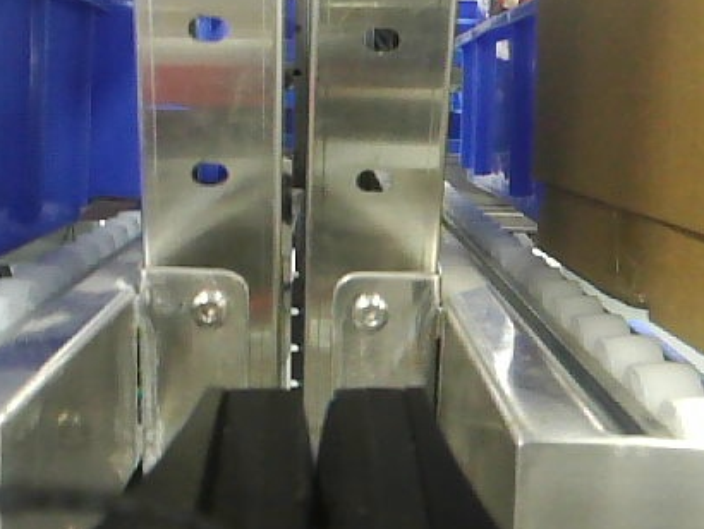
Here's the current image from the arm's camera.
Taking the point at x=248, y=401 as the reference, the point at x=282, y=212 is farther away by 179 millimeters.
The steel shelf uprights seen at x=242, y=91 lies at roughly 270 millimeters from the camera.
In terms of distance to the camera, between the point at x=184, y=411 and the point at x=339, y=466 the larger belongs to the point at x=184, y=411.
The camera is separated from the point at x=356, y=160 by 283 millimeters.
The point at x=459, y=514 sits 82 millimeters from the camera.
